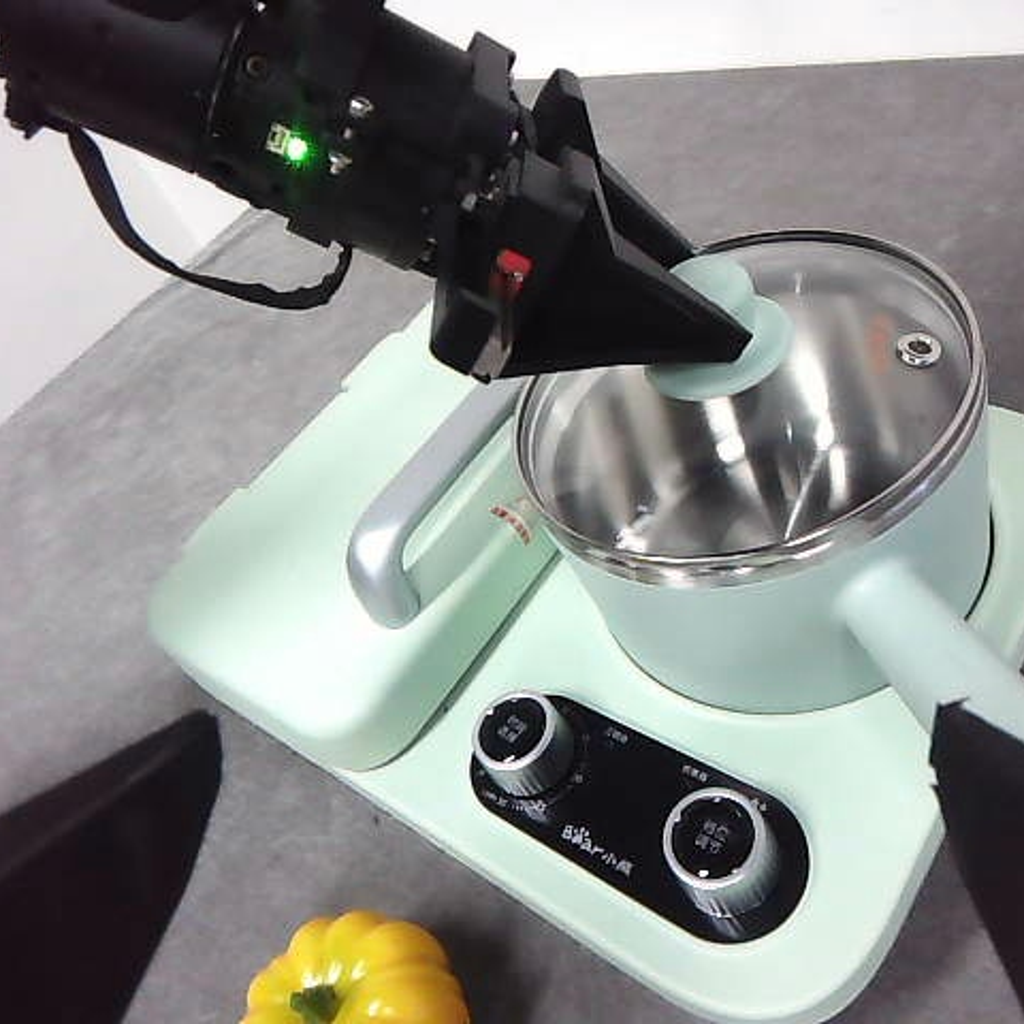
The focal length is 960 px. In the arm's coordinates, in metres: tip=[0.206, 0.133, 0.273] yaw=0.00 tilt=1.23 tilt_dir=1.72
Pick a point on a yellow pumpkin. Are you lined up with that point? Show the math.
Yellow pumpkin: at (355, 969)
Spot straight below the gripper: below the image
Error right in the image ≈ -0.160 m
Error up in the image ≈ 0.068 m
Image right, in the arm's axes = (cos(yaw), sin(yaw)) = (cos(0.00), sin(0.00)) = (1.000, 0.000)
Image up, in the arm's axes = (-sin(yaw), cos(yaw)) = (0.000, 1.000)
Move = error right * image right + error up * image up = -0.160 * (1.000, 0.000) + 0.068 * (0.000, 1.000) = (-0.160, 0.068) m
New position = tip + move = (0.206, 0.133) + (-0.160, 0.068) = (0.046, 0.201) m
Length of the move = sqrt((-0.160)^2 + 0.068^2) = 0.174 m
Lined up (within 0.02 m)? 0.174 >= 0.02, so no
